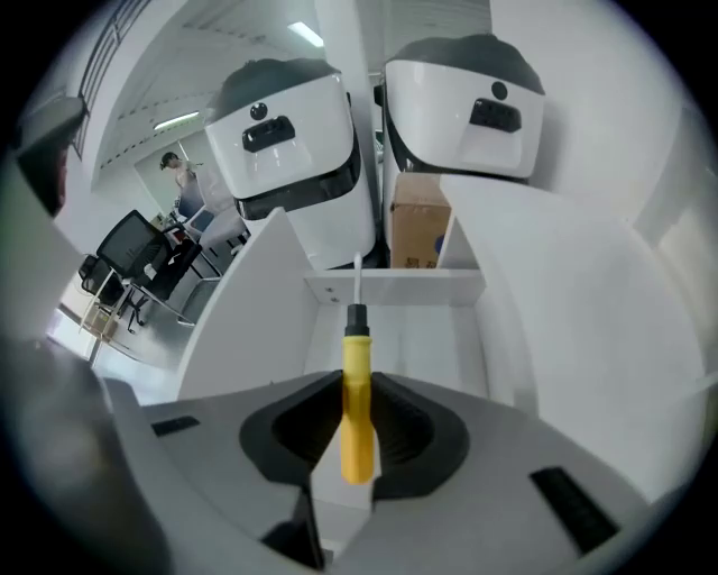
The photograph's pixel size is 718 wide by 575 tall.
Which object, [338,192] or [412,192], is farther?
[338,192]

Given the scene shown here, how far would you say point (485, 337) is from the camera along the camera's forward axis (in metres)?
0.22

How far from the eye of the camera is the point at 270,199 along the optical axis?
510 mm

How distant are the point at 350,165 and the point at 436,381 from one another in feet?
2.12

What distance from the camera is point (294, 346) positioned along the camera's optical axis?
0.23m

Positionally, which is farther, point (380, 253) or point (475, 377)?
point (380, 253)

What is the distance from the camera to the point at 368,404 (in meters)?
0.10

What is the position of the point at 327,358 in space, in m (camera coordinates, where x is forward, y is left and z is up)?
(0.257, 0.056, -0.113)

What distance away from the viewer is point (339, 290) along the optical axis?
0.27 m

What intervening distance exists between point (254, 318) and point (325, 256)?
24.18 inches

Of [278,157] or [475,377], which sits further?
[278,157]

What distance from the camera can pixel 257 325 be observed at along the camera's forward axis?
0.516 feet

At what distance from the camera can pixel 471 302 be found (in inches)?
10.38

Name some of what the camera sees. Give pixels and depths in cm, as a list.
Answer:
- yellow screwdriver (355, 432): 9.4 cm

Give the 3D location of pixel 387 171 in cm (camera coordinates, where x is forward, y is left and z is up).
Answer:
(58.0, -9.9, 45.6)

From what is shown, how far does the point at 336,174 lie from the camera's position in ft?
1.64

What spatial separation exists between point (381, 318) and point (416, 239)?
17.9 cm

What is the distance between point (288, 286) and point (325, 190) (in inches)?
17.92
